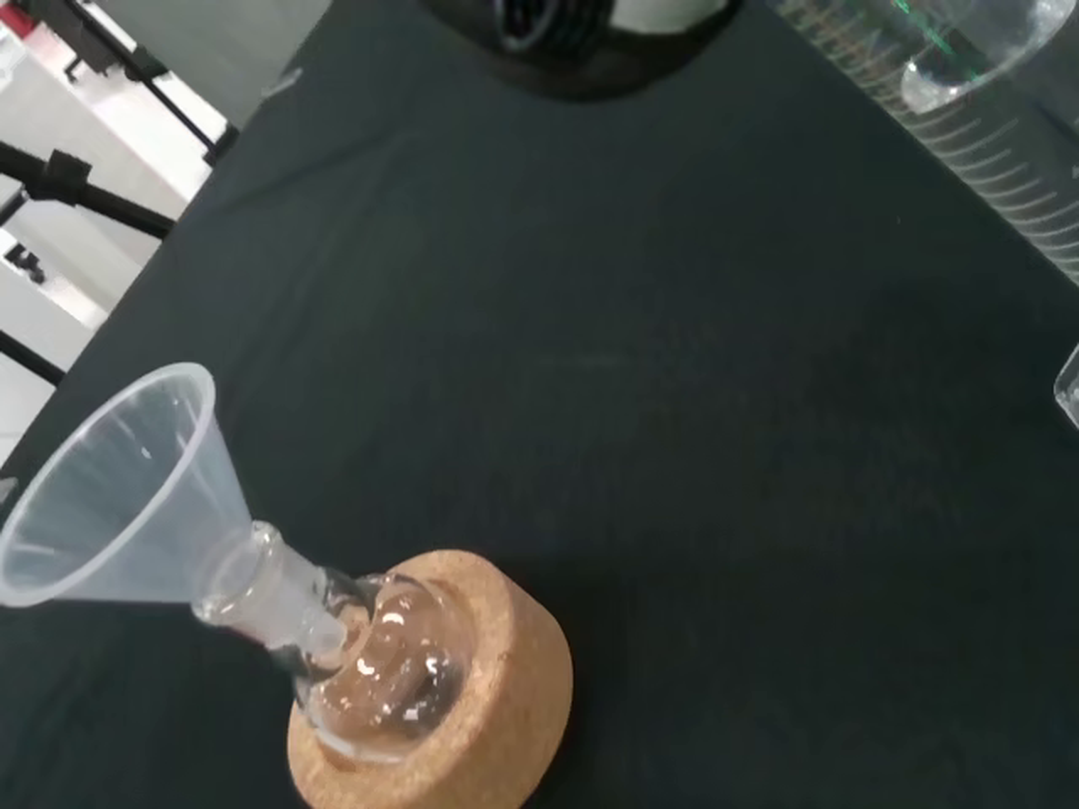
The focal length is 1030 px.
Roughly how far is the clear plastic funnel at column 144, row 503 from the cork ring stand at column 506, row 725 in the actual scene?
10.4 cm

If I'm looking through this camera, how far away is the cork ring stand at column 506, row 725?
26.1 cm

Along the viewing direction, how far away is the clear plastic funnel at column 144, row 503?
24.1 cm

